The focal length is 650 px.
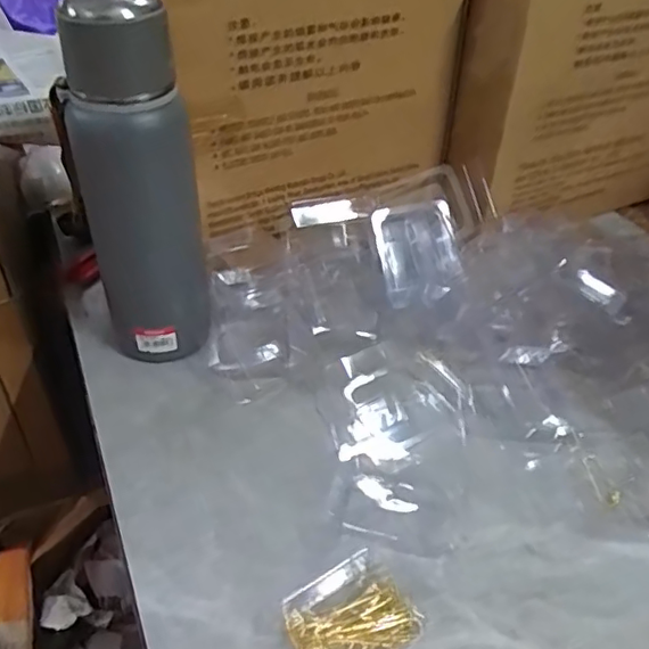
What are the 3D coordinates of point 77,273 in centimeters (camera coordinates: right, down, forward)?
(-24.4, -5.0, 63.4)

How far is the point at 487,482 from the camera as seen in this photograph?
0.47 metres

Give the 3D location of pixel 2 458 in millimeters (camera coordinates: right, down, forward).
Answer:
(-373, 155, 743)

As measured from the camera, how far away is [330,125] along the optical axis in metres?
0.58

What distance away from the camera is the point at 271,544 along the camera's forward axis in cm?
41.4

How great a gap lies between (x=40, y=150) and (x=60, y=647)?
1.760 ft

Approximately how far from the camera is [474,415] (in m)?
0.51

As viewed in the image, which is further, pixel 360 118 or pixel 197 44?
pixel 360 118

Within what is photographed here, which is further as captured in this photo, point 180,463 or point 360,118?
point 360,118

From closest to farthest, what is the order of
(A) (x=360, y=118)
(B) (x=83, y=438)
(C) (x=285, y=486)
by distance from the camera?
1. (C) (x=285, y=486)
2. (A) (x=360, y=118)
3. (B) (x=83, y=438)

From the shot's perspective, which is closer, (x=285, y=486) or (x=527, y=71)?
(x=285, y=486)

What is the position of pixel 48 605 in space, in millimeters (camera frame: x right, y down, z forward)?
(-283, 288, 656)

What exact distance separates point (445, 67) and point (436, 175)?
4.14 inches

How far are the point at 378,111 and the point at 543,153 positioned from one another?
171 millimetres

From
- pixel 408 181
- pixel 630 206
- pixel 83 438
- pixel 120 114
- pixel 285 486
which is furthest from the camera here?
pixel 83 438

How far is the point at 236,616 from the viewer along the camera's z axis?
38.4cm

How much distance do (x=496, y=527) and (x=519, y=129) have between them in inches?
14.36

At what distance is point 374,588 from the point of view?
1.276ft

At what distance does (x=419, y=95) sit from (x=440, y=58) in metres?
0.04

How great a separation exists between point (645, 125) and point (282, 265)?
421 millimetres

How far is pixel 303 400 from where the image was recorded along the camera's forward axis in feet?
1.69

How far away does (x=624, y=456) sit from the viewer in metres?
0.48

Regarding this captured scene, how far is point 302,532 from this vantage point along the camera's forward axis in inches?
16.58
